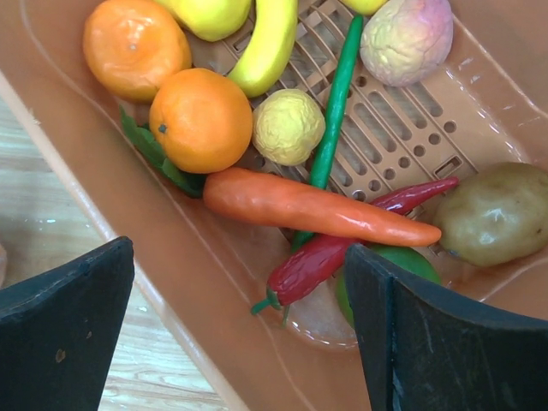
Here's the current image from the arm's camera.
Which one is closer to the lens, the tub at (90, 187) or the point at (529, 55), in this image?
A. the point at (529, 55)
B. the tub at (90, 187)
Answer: B
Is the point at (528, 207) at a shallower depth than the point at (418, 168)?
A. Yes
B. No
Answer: A
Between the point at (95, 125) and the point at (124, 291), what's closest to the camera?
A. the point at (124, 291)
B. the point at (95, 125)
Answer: A
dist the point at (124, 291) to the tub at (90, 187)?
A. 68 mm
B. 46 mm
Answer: A
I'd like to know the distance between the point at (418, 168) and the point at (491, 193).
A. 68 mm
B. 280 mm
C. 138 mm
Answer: A
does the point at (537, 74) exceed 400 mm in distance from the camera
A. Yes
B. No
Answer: B
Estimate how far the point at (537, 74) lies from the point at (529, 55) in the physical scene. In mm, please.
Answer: 15 mm.
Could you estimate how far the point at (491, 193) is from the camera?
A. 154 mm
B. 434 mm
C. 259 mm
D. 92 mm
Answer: C
